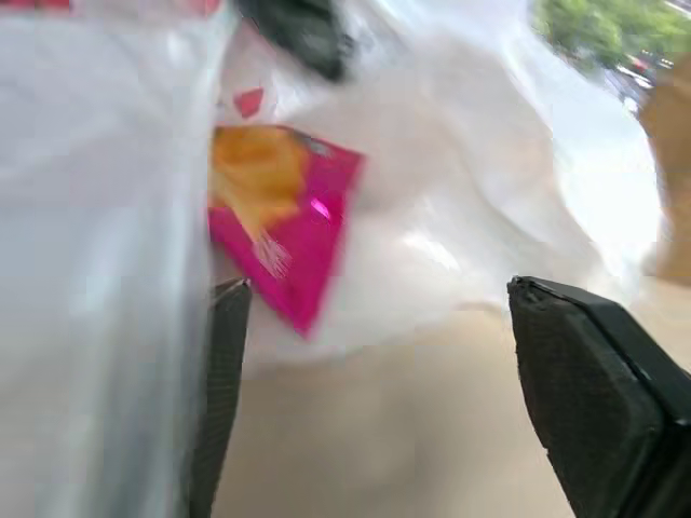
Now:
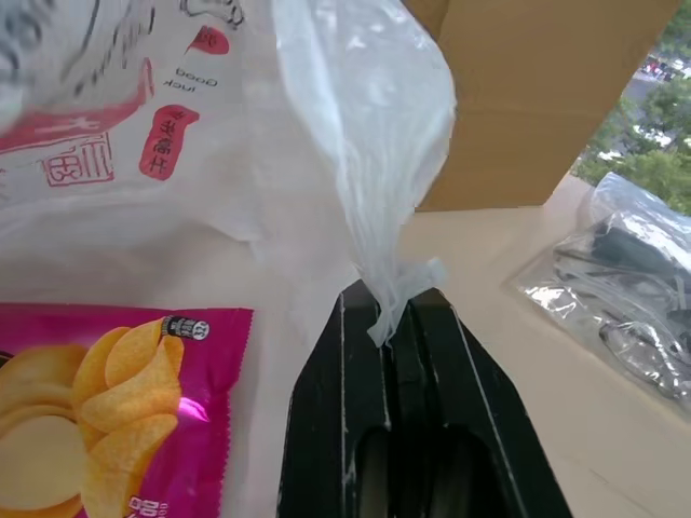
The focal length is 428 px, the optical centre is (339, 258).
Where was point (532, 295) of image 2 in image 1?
out of view
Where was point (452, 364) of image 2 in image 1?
on the gripper
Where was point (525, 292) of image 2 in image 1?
out of view
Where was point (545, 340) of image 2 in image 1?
out of view
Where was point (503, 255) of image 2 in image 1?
out of view
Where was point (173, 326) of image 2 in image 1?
moved
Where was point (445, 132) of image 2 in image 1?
moved
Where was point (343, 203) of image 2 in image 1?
moved
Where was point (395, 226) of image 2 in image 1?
moved
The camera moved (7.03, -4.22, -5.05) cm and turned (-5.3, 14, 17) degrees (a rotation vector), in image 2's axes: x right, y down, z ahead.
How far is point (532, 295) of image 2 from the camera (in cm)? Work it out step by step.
In image 1: out of view, so can't triangulate
Depth by eye ≈ 29.0 cm
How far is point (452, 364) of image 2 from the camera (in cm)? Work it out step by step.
In image 1: it moves with the camera, so can't triangulate
Depth by eye ≈ 6.2 cm
